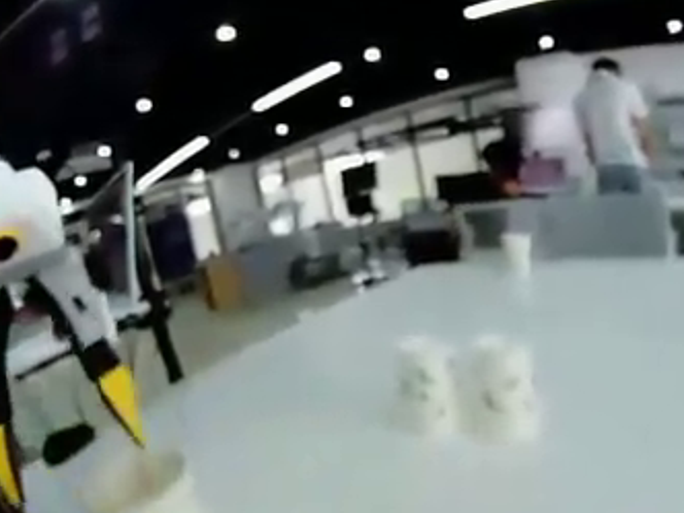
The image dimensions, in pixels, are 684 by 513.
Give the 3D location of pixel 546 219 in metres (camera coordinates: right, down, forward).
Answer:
(0.556, -0.120, 1.114)

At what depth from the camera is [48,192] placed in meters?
0.211

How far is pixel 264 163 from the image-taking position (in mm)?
6391

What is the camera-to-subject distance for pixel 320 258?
6173 mm

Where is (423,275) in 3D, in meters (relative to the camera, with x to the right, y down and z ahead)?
(0.225, 0.050, 1.204)

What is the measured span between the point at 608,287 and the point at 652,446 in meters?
0.532

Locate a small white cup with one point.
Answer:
(516,254)

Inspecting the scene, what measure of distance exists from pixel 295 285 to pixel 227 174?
204.6 centimetres

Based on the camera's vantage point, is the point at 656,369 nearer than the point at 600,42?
Yes

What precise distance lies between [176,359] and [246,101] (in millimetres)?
4886

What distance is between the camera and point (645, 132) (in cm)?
187.1

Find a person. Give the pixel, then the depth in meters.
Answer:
[608, 114], 1.936 meters

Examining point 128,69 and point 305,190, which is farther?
point 305,190

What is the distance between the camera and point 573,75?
4.331 m

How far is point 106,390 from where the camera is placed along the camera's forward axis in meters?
0.220

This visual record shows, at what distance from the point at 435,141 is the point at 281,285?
118.86 inches

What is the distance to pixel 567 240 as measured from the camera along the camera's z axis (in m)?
1.073

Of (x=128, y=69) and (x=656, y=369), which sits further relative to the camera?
(x=128, y=69)

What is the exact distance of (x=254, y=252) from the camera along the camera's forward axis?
5.783 m
